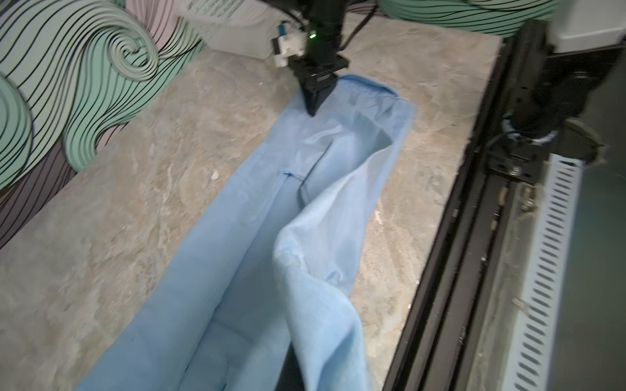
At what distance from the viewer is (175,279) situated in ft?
1.120

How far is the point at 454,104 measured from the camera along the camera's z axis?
42.8 centimetres

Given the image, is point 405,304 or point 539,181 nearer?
point 405,304

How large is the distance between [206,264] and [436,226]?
0.362 metres

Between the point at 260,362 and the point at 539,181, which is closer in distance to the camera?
the point at 260,362

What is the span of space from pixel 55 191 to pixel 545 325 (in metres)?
0.901

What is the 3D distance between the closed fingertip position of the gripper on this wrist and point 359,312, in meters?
0.242

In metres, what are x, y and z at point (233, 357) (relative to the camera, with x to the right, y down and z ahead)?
(-0.100, 0.198, 0.294)

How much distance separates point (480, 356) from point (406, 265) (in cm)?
12.3

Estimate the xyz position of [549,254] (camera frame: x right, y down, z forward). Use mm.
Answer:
(330, 69, 298)

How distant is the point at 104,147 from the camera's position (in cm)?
51.4

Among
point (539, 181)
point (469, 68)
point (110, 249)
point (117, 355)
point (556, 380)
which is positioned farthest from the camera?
point (469, 68)

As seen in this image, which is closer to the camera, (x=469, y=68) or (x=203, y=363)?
(x=203, y=363)

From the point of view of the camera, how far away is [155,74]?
572 mm

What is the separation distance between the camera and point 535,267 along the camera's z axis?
0.295 meters

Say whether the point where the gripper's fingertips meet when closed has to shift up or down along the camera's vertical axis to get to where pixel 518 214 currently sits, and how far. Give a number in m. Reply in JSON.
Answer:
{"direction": "up", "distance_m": 0.031}

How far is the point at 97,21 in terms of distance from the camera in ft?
1.485

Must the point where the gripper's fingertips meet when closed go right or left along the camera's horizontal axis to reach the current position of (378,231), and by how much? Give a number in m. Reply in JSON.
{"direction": "right", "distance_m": 0.112}

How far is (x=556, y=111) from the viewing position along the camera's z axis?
0.278 meters

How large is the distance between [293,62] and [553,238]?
45.9 cm

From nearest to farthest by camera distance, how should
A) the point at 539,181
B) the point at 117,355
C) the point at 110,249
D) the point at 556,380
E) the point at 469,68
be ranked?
1. the point at 556,380
2. the point at 117,355
3. the point at 539,181
4. the point at 110,249
5. the point at 469,68

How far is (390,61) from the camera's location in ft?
1.648

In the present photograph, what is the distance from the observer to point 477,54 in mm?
473

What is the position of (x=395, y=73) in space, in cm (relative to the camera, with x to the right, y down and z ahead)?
(19.3, -26.2, 48.3)

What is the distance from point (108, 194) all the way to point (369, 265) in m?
0.531

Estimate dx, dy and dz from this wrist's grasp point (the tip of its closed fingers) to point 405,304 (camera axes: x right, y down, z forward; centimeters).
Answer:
(13.4, 8.3, 20.7)

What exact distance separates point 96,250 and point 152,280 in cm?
14.1
